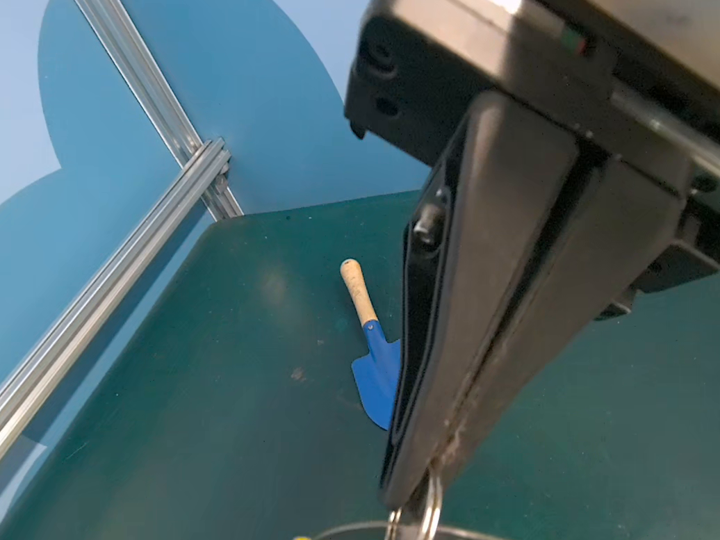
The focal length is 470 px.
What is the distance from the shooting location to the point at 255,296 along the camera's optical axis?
0.595 m

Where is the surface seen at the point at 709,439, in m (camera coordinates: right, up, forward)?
(0.241, -0.109, 0.290)

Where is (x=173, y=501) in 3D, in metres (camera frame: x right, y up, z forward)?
(-0.167, -0.197, 0.416)

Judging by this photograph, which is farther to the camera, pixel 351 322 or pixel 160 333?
pixel 160 333

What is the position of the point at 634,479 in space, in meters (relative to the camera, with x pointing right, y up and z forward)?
(0.187, -0.134, 0.289)

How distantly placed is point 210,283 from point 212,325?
8.6 cm

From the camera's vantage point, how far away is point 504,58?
8.8 cm

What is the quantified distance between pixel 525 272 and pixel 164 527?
42.6cm

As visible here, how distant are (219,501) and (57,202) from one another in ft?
1.272

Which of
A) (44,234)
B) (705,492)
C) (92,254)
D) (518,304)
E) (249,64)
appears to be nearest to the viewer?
(518,304)

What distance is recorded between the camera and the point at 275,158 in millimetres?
728

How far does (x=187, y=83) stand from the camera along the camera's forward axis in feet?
2.293

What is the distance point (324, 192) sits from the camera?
2.426ft

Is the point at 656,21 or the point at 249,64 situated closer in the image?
the point at 656,21

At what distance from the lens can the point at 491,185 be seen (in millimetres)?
87

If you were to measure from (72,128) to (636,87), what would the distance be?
26.04 inches

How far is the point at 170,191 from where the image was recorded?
0.670 meters

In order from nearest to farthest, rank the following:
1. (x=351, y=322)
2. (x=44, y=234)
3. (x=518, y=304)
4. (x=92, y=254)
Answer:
(x=518, y=304) → (x=351, y=322) → (x=44, y=234) → (x=92, y=254)

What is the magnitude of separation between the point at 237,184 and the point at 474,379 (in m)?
0.733

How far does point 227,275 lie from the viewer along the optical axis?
0.652 m

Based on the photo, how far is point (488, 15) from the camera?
0.292 feet

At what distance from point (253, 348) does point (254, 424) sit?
0.325ft

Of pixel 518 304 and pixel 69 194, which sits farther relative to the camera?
pixel 69 194
